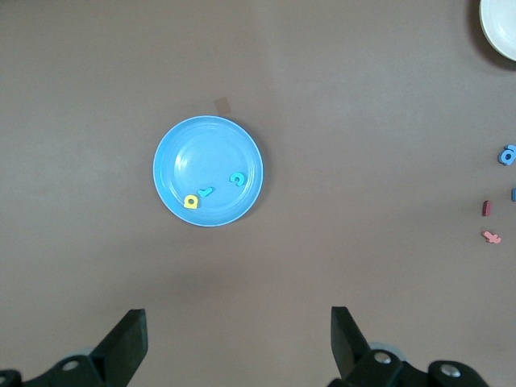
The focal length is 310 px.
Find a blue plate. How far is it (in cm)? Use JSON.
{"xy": [206, 152], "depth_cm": 56.9}
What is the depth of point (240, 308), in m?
0.612
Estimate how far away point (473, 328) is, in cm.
60.0
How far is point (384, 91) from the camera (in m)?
0.548
